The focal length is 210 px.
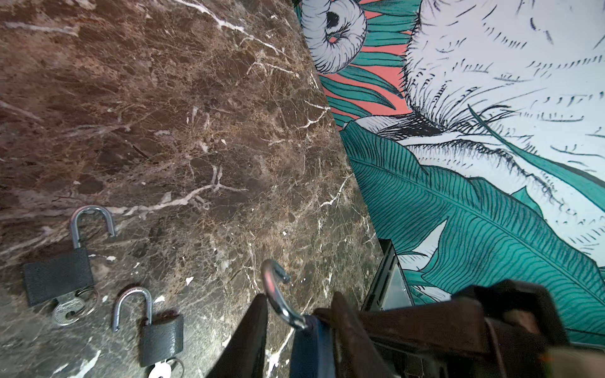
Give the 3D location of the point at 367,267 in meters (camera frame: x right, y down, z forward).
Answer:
(0.170, 0.191, 0.508)

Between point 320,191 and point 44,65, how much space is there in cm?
38.4

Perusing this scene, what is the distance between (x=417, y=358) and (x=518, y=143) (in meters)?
0.55

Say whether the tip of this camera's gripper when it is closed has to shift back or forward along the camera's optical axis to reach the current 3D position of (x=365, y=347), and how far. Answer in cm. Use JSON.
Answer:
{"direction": "back", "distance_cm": 3.1}

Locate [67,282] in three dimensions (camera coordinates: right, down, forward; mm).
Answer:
(-163, 67, 151)

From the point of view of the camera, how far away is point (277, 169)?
359 mm

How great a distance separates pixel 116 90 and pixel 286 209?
24.9cm

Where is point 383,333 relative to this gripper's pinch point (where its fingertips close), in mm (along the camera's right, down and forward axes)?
(41, 15, 5)

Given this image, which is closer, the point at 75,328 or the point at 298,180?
the point at 75,328

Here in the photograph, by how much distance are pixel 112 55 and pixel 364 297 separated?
1.825 feet

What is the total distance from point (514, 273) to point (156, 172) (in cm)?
75.6

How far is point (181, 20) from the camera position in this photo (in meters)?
0.29

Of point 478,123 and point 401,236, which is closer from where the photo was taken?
point 478,123

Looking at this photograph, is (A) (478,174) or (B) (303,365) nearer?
(B) (303,365)

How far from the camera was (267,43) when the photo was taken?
1.385 ft

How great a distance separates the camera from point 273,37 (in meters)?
0.44

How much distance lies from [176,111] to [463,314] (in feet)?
0.98

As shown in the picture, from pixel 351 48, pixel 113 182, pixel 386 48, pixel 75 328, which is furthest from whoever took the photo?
pixel 351 48

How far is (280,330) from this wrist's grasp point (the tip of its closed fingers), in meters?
0.24

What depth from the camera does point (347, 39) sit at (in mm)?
567

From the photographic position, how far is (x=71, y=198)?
0.560 ft

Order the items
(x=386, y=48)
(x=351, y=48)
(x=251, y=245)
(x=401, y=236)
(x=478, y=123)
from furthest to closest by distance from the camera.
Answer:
1. (x=401, y=236)
2. (x=351, y=48)
3. (x=386, y=48)
4. (x=478, y=123)
5. (x=251, y=245)

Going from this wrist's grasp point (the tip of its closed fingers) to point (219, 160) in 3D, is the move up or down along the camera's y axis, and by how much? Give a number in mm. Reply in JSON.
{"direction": "up", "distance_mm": 78}

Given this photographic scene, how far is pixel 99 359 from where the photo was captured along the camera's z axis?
0.16 m

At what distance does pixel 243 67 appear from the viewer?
1.163 feet

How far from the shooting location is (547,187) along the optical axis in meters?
0.43

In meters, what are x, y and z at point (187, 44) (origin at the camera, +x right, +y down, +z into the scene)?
(-0.145, -0.173, 0.286)
